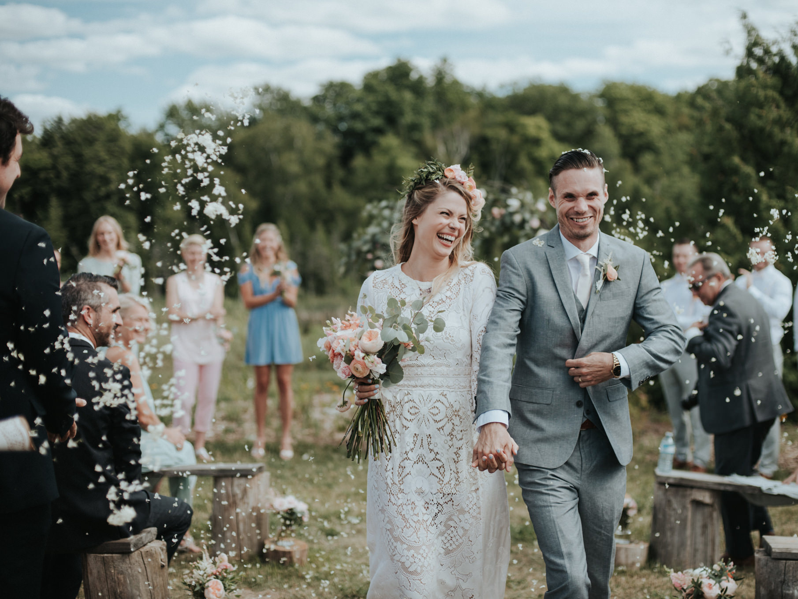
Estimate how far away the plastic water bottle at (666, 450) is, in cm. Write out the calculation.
Endpoints: (668, 431), (663, 473)
True size ≈ 29.5 cm
Size in pixels = √((668 - 663)² + (473 - 431)²) = 42 px
Focal length ≈ 710 px
Depth = focal length × true size / size in pixels = 710 × 29.5 / 42 = 498.7 cm
